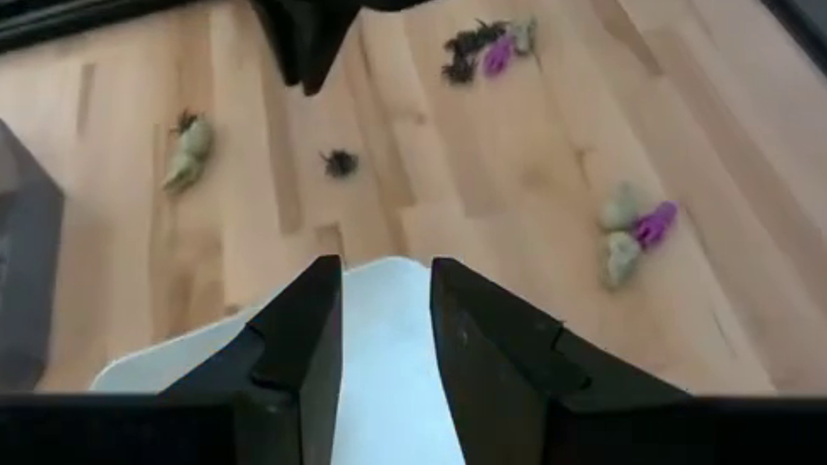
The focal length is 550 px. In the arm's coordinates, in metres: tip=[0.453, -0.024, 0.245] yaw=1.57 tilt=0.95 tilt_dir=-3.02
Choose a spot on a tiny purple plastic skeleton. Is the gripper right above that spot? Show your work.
Tiny purple plastic skeleton: pixel (651, 228)
Spot straight below the gripper: (434, 455)
Gap right in the picture ≈ 0.149 m
Gap up in the picture ≈ 0.125 m
Picture right, in the arm's axes = (cos(yaw), sin(yaw)) = (cos(1.57), sin(1.57)) = (0.001, 1.000)
Picture up, in the arm's axes = (-sin(yaw), cos(yaw)) = (-1.000, 0.001)
Move = gap right × picture right + gap up × picture up = 0.149 × (0.001, 1.000) + 0.125 × (-1.000, 0.001) = (-0.125, 0.149) m
Target = tip + move = (0.453, -0.024) + (-0.125, 0.149) = (0.328, 0.125) m
Length of the move = √((-0.125)² + 0.149²) = 0.194 m
Lined up (within 0.02 m)? 0.194 ≥ 0.02, so no
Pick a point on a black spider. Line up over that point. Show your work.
Black spider: pixel (342, 162)
Spot straight below the gripper: (434, 455)
Gap right in the picture ≈ -0.050 m
Gap up in the picture ≈ 0.205 m
Picture right, in the arm's axes = (cos(yaw), sin(yaw)) = (cos(1.57), sin(1.57)) = (0.001, 1.000)
Picture up, in the arm's axes = (-sin(yaw), cos(yaw)) = (-1.000, 0.001)
Move = gap right × picture right + gap up × picture up = -0.050 × (0.001, 1.000) + 0.205 × (-1.000, 0.001) = (-0.205, -0.050) m
Target = tip + move = (0.453, -0.024) + (-0.205, -0.050) = (0.248, -0.074) m
Length of the move = √((-0.205)² + (-0.050)²) = 0.211 m
Already lined up (within 0.02 m)? 0.211 ≥ 0.02, so no
